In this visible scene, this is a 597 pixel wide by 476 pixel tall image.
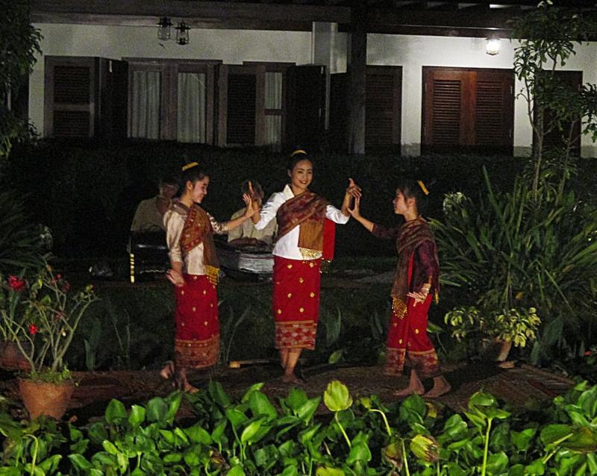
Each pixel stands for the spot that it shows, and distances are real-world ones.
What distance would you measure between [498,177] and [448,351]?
7.11 metres

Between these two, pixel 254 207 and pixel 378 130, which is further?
pixel 378 130

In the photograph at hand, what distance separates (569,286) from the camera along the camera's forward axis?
10.1 meters

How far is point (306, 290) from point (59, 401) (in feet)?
6.44

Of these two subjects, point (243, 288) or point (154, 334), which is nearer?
point (154, 334)

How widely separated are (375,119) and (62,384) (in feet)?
36.6

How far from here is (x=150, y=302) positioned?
11.5 meters

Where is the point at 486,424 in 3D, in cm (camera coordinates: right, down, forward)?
(77, 76, 549)

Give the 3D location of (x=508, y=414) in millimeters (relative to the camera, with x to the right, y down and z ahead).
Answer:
(836, 702, 5355)

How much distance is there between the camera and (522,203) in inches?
395

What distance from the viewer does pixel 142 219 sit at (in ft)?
41.2

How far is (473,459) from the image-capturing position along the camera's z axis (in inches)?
212

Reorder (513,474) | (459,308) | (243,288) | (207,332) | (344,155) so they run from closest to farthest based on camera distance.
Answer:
1. (513,474)
2. (207,332)
3. (459,308)
4. (243,288)
5. (344,155)

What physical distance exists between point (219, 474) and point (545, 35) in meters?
6.18

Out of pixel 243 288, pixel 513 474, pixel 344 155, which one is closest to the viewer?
pixel 513 474

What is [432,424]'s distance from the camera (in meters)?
5.69

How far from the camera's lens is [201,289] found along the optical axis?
8039 millimetres

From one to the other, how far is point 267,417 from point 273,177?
10.4 m

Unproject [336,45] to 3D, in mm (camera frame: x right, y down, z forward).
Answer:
(478, -2436, 17062)

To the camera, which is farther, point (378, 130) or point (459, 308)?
point (378, 130)

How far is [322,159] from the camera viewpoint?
1591cm

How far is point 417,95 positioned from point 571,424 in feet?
40.8

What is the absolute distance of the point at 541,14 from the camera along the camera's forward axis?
410 inches
